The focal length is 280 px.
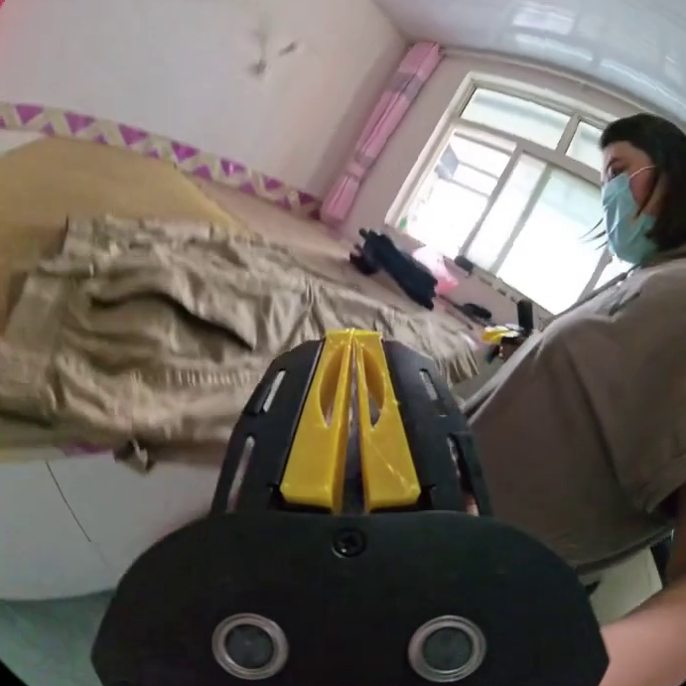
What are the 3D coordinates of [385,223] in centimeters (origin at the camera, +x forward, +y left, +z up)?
(254.4, -40.8, 115.8)

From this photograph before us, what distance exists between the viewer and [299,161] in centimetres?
241.2

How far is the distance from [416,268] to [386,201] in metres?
1.593

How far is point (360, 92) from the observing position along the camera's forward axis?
7.202ft

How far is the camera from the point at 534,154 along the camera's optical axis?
1730mm

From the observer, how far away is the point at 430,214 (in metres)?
2.423

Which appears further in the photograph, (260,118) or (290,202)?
(290,202)

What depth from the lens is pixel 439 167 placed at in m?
2.317

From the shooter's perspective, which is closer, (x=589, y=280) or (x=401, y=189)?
(x=589, y=280)

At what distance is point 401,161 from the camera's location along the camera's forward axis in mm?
2369

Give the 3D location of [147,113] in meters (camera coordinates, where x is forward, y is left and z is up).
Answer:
(1.299, 1.458, 1.618)

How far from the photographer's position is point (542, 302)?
1915 millimetres

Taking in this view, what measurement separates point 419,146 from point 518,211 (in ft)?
3.797

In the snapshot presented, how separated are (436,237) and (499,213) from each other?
0.635 metres

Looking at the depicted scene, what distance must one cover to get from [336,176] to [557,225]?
2.313 metres

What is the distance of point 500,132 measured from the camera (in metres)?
1.864

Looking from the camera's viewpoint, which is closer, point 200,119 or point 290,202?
point 200,119

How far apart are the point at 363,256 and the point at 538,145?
2.109 meters

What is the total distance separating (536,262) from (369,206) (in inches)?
66.18

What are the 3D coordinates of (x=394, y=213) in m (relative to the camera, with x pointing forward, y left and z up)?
(2.536, -0.500, 1.268)

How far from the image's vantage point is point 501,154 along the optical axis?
6.381 ft
